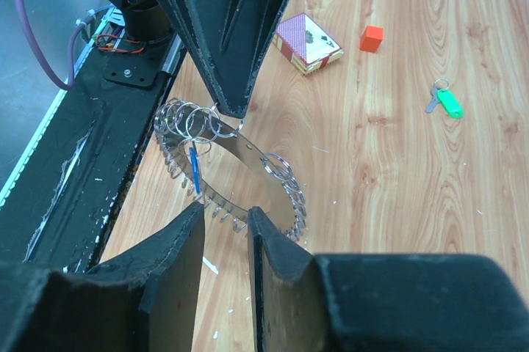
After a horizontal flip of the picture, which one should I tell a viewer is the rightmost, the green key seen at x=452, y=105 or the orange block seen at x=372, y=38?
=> The orange block
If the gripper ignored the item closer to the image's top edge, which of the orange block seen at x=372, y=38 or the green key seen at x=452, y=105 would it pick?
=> The green key
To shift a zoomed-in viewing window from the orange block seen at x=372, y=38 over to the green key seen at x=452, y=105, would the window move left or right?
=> Right
